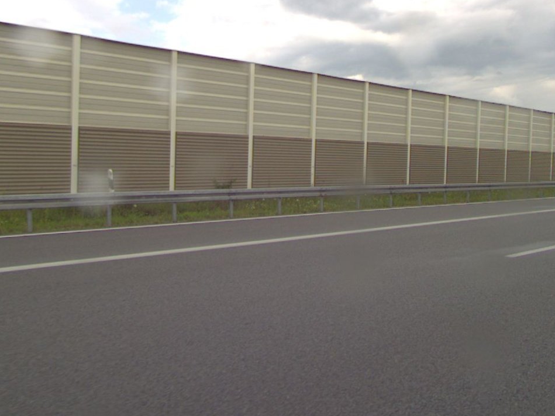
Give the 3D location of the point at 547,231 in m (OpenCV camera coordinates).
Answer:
(6.05, 0.47, 13.64)

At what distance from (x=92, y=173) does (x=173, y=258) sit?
38.6 ft

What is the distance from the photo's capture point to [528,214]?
59.3ft

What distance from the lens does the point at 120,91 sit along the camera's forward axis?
20261 millimetres

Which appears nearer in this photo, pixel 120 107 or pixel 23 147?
pixel 23 147

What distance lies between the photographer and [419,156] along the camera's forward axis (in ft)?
110

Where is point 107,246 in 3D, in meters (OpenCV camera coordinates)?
(-3.01, 0.66, 10.18)

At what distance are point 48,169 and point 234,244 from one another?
34.3ft

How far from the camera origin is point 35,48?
59.0 feet

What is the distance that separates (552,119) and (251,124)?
31473mm

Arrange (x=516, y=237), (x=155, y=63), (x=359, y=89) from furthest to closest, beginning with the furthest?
(x=359, y=89) → (x=155, y=63) → (x=516, y=237)

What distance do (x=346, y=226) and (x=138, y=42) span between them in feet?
36.7

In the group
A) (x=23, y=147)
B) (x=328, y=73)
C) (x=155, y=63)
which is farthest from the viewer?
(x=328, y=73)

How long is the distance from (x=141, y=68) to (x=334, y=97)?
1091cm

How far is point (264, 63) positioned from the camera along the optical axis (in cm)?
2492

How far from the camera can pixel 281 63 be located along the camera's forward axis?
25692 mm

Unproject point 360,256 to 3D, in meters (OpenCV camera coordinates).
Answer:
(1.33, 0.74, 9.66)

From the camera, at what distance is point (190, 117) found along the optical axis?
2253 cm

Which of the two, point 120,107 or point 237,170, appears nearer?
point 120,107

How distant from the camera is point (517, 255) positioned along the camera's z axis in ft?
32.9

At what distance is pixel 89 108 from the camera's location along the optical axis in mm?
19486

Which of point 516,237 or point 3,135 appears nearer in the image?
point 516,237

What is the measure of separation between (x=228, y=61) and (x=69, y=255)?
1595cm
